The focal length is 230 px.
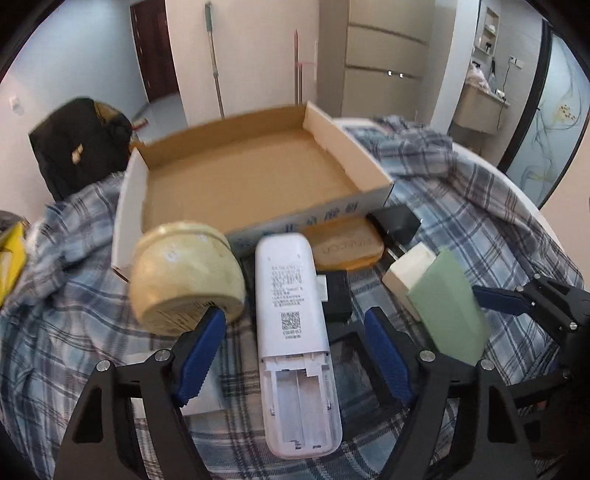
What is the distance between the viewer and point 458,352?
111 mm

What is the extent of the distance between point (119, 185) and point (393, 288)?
330mm

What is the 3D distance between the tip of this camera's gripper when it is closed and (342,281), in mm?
43

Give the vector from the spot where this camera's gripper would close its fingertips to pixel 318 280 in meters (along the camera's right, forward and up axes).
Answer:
(0.016, 0.024, 0.014)

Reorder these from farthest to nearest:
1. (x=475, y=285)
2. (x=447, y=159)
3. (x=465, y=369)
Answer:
(x=447, y=159), (x=475, y=285), (x=465, y=369)

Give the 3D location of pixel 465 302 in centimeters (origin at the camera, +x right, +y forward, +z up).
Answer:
(12.6, 12.9, -4.0)

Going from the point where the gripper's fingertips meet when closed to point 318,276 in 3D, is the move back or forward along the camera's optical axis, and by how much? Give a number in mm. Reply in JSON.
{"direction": "forward", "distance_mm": 25}

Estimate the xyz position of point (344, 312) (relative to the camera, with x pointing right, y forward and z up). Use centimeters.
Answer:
(3.3, 14.3, -4.2)

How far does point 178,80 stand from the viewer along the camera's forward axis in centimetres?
102.0

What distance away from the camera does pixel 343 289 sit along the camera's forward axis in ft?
0.495

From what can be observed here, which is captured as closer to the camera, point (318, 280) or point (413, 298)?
point (413, 298)

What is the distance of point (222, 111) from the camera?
1.286m

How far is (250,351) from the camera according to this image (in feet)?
0.462

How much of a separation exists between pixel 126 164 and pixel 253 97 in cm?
94.3

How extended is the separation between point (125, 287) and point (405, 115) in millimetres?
1572

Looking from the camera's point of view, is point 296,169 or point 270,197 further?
point 296,169

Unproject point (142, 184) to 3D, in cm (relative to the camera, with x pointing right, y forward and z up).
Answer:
(-17.9, 21.5, 7.6)

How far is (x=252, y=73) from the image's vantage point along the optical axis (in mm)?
1127

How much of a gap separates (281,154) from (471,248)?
247mm

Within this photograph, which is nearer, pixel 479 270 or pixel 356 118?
pixel 479 270

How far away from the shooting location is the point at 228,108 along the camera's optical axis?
4.244 feet

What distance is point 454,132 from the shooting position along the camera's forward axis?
160.2 centimetres

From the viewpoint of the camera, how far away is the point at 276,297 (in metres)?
0.128

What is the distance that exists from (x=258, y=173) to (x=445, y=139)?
0.950 feet

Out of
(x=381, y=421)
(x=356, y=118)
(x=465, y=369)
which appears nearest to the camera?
(x=465, y=369)

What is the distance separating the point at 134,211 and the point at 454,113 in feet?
6.566

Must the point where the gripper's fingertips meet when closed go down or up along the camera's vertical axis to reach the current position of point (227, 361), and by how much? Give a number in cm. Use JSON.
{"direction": "down", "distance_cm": 4.1}
